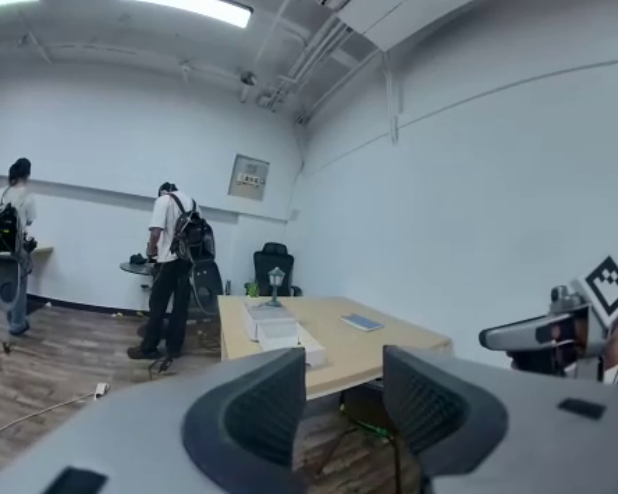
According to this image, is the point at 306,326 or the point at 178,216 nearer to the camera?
the point at 306,326

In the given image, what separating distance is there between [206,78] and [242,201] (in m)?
1.764

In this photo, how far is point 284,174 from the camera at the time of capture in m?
2.957

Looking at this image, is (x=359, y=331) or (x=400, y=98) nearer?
(x=359, y=331)

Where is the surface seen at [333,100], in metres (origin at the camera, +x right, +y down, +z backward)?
(0.263, -1.891, -2.364)

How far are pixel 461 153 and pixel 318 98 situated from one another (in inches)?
92.34

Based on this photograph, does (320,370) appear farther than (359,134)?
No

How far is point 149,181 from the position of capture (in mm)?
2238

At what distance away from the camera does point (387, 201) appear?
1441 mm

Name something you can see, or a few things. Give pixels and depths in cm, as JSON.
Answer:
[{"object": "box", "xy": [270, 327], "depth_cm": 82.2}]

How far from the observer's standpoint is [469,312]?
2.724 ft

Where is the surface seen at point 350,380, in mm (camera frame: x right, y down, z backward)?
(122, 438, -612)

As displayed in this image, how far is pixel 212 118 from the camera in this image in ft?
8.102

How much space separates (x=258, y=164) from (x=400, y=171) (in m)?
2.070

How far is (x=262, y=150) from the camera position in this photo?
280.1 centimetres

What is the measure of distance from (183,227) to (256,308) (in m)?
1.114

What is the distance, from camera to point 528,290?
23.16 inches

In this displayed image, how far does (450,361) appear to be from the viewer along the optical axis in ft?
0.225
